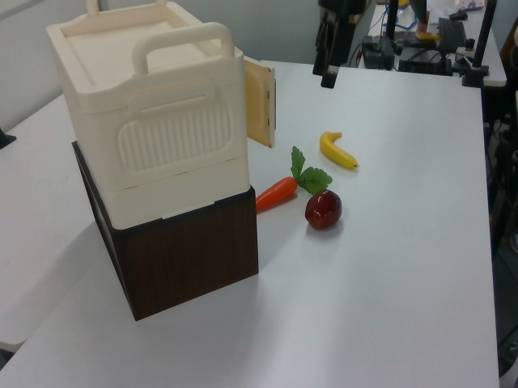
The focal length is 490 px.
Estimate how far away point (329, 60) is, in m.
0.775
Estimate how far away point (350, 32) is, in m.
0.745
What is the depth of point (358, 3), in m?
0.762
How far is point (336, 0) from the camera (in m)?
0.757
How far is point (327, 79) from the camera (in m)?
0.788
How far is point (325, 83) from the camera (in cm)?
79.3
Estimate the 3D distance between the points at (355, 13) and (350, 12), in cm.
0.9
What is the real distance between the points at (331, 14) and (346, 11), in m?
0.048
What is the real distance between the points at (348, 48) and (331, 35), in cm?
4.9
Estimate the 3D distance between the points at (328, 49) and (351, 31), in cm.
5.2
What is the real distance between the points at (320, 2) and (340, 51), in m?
0.082
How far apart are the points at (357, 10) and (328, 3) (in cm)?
4.6
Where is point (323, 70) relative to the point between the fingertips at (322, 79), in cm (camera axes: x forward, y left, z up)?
3.6, -0.6, 2.4
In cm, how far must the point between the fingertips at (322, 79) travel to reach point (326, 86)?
4.8
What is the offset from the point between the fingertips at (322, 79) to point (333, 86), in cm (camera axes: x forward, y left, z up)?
-4.3, -1.1, -2.1
